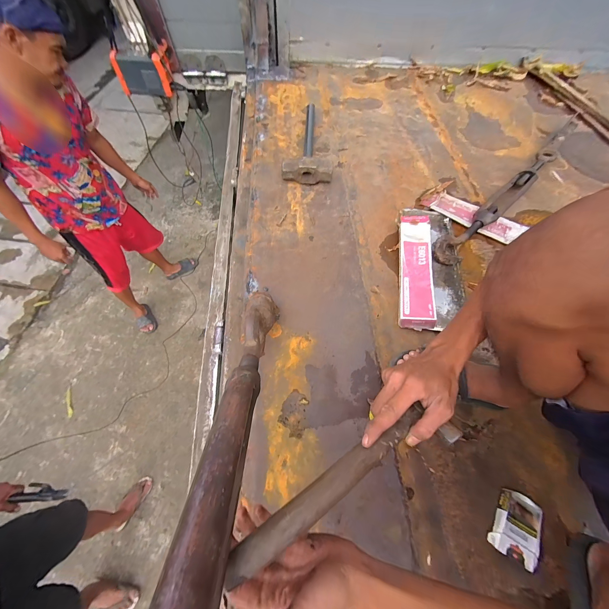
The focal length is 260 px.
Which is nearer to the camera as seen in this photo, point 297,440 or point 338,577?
point 338,577

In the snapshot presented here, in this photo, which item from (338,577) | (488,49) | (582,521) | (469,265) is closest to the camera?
(338,577)

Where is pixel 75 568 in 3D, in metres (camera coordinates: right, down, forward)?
(-0.992, 1.143, 1.125)

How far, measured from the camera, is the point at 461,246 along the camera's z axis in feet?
2.376

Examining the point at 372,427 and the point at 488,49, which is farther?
the point at 488,49

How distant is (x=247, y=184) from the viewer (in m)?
0.836

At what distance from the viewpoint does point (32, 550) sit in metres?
0.724

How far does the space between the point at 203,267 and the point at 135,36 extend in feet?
4.162

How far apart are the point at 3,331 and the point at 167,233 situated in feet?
4.268

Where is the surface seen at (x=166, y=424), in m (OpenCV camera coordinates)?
(-0.788, 0.688, 1.483)

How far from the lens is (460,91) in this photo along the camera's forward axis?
106.9 centimetres

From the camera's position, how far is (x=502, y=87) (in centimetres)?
106.4

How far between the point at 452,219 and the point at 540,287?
0.686 metres

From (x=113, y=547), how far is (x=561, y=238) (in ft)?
6.118

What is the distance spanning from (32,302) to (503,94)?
3.084m

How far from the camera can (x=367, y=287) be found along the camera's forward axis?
660mm

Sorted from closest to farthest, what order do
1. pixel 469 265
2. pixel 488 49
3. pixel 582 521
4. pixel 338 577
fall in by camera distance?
pixel 338 577 < pixel 582 521 < pixel 469 265 < pixel 488 49

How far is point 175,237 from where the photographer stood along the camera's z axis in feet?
7.169

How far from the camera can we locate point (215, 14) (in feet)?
3.456

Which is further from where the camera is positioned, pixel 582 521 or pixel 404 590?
pixel 582 521

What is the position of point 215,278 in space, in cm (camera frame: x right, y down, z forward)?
(-24.8, -7.2, 72.4)

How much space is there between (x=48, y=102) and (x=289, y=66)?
2.975ft

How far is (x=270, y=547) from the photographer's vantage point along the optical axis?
0.733ft
